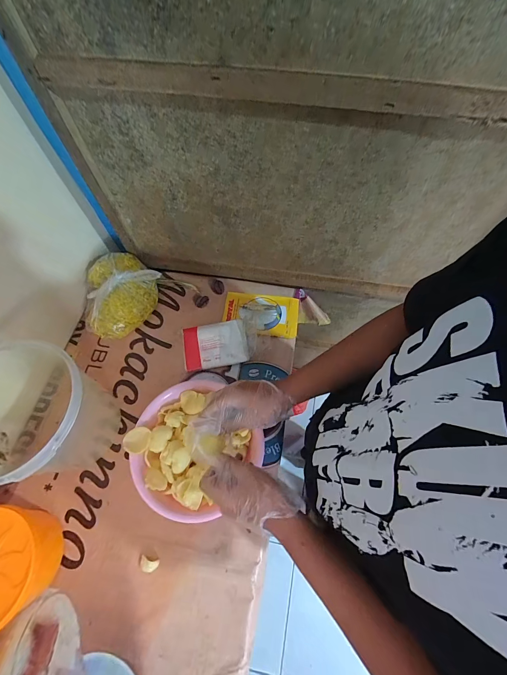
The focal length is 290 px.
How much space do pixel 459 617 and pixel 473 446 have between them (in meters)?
0.104

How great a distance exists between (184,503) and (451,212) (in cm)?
77.0

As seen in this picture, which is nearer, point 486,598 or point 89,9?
point 486,598

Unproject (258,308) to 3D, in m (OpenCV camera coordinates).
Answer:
(0.013, -0.079, 0.796)

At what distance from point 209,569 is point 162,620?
0.378 ft

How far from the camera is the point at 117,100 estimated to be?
1.658 ft

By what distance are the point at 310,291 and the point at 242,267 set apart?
0.217 meters

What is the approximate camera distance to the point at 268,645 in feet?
3.748

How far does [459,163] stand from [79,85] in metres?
0.642

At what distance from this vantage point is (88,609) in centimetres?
57.4

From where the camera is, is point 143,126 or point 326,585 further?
point 143,126

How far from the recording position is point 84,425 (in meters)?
0.681

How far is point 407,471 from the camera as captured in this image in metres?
0.245

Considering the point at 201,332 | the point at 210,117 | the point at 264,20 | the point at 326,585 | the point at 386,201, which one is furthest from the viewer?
the point at 201,332

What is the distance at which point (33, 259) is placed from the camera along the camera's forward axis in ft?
2.364

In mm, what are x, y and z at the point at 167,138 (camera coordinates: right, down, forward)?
(-161, -373, 549)

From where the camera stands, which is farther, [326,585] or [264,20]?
[264,20]

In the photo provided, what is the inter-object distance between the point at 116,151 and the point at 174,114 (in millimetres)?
167

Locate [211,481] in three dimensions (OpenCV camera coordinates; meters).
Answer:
(-0.063, 0.221, 0.448)

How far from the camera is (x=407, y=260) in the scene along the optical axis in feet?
2.296

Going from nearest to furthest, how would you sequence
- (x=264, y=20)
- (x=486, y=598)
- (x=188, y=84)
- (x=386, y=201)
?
(x=486, y=598) → (x=264, y=20) → (x=188, y=84) → (x=386, y=201)

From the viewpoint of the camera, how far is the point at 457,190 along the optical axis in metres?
0.530

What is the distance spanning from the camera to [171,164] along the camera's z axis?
0.597 metres
